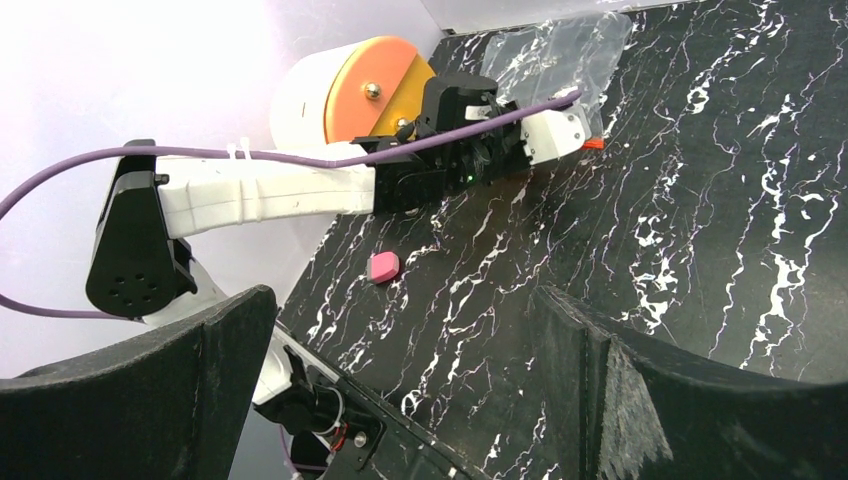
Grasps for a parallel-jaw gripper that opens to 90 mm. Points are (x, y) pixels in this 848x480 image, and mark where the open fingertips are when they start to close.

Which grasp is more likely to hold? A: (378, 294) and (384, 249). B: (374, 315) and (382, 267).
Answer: A

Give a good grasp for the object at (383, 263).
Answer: [[386, 289], [388, 250]]

